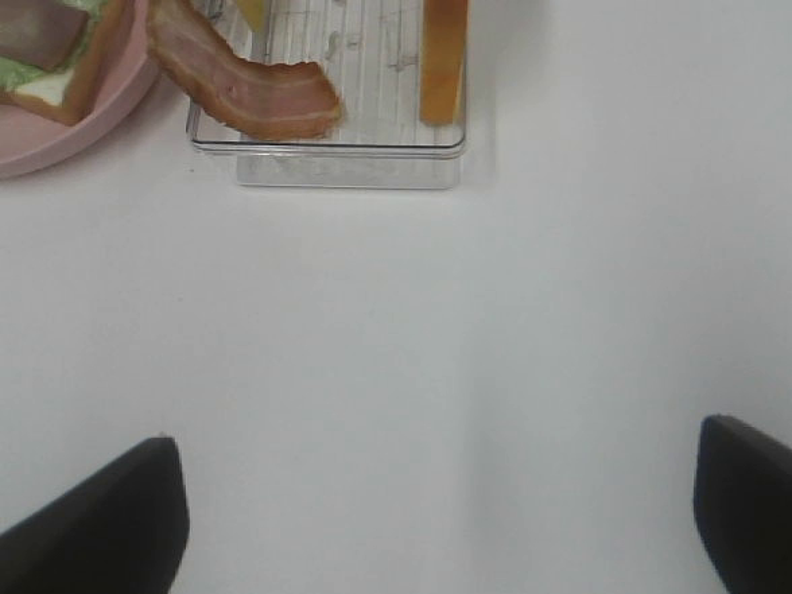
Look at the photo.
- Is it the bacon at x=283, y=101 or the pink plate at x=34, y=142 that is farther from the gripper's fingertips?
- the pink plate
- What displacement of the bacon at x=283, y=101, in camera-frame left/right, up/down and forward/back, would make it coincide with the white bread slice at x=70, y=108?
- left 0.111 m; down 0.005 m; back 0.004 m
